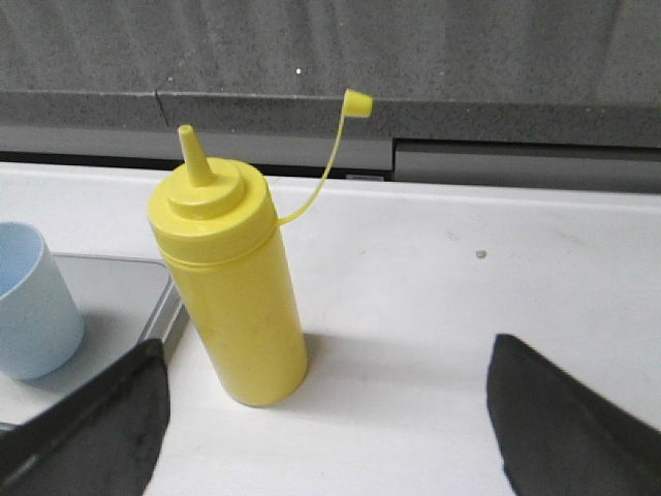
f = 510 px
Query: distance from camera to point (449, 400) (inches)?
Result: It's 13.2 in away.
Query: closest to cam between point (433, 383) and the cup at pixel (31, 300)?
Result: The cup at pixel (31, 300) sits closer.
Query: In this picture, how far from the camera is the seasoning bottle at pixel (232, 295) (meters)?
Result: I'd estimate 0.255 m.
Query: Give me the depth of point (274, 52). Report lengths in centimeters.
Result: Looks like 52.4 cm.
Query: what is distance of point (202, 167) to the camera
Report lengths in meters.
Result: It's roughly 0.234 m from the lens.
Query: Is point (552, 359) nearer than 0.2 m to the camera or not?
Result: No
